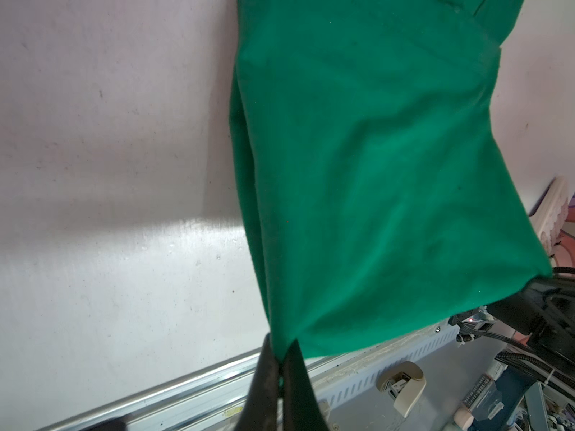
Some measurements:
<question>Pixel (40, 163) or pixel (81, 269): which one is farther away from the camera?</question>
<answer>pixel (81, 269)</answer>
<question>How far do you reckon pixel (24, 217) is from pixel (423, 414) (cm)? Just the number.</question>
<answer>64.8</answer>
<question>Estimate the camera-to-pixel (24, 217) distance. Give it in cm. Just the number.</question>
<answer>9.9</answer>
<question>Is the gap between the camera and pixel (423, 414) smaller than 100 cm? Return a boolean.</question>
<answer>True</answer>
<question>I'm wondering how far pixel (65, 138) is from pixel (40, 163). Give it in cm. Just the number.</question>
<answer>1.4</answer>
